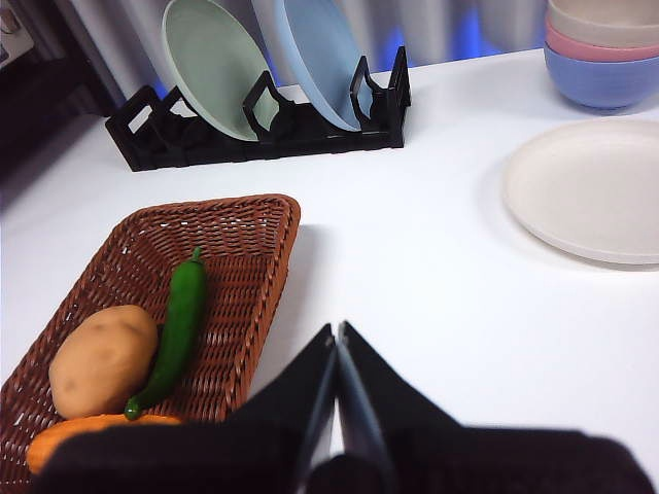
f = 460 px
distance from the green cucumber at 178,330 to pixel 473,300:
24.4 centimetres
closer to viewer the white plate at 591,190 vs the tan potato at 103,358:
the tan potato
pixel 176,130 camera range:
69.4 centimetres
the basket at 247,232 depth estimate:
46.2 centimetres
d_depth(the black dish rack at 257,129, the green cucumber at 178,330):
23.3 centimetres
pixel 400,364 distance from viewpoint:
36.0 centimetres
